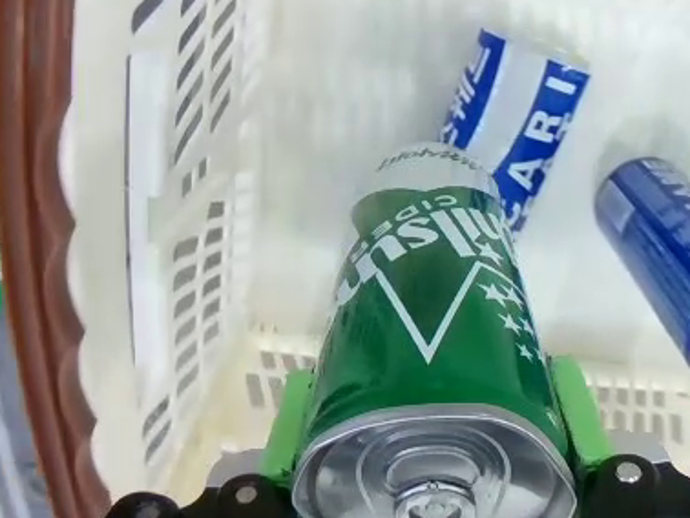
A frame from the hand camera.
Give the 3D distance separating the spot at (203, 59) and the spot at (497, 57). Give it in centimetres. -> Around 11.8 centimeters
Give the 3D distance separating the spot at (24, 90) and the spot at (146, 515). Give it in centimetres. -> Around 8.2 centimeters
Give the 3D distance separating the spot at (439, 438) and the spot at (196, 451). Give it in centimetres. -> Around 18.8 centimeters
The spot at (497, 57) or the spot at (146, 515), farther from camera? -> The spot at (497, 57)
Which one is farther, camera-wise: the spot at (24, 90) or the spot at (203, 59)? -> The spot at (203, 59)
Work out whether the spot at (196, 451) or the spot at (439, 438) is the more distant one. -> The spot at (196, 451)
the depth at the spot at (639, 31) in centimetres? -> Around 28.4 centimeters
